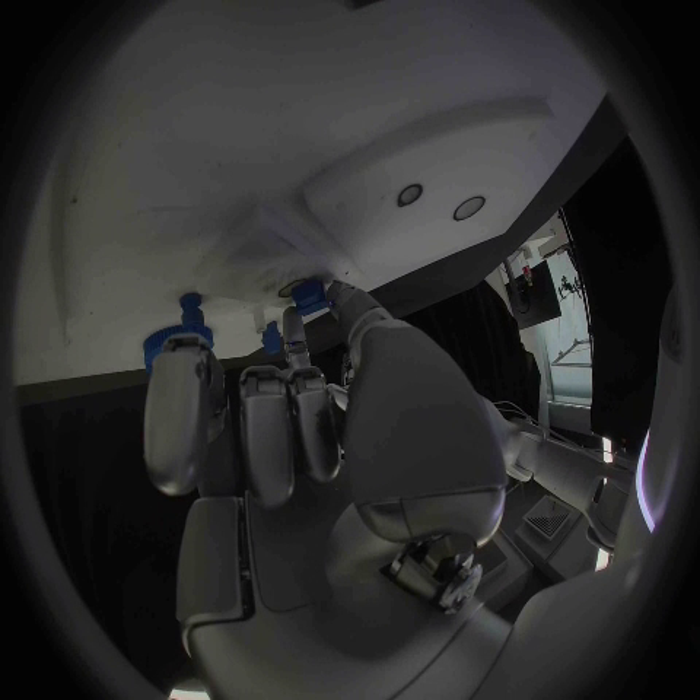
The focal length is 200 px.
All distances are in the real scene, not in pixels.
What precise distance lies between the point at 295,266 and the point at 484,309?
1404mm

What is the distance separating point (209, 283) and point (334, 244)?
73 millimetres

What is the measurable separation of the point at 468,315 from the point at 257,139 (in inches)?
52.54

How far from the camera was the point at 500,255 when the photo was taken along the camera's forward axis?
0.265 metres

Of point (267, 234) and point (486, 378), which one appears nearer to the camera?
point (267, 234)

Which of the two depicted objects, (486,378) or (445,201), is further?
(486,378)

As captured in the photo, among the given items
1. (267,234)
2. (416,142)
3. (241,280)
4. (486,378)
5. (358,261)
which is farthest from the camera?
(486,378)

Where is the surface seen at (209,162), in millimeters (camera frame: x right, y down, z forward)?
(-40, -45, 40)

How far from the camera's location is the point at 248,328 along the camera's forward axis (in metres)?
0.195

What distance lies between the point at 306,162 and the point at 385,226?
2.15 inches

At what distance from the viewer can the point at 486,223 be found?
0.402 ft

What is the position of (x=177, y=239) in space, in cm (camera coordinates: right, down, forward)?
(-6.8, -3.6, 5.8)

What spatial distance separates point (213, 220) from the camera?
0.198 feet

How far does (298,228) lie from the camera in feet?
0.271

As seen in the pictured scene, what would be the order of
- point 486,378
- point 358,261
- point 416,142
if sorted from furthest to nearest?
point 486,378 > point 358,261 > point 416,142

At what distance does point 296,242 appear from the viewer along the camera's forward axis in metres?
0.088

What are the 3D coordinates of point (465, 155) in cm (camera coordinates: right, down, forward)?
(5.1, -6.5, 5.7)

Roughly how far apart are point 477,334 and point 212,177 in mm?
1379

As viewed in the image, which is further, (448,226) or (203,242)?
(448,226)

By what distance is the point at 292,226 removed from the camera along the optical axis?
0.080 meters

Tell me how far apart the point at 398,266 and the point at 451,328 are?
3.465 ft

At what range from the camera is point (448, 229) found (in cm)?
11.9

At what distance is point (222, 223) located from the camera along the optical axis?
2.52 inches
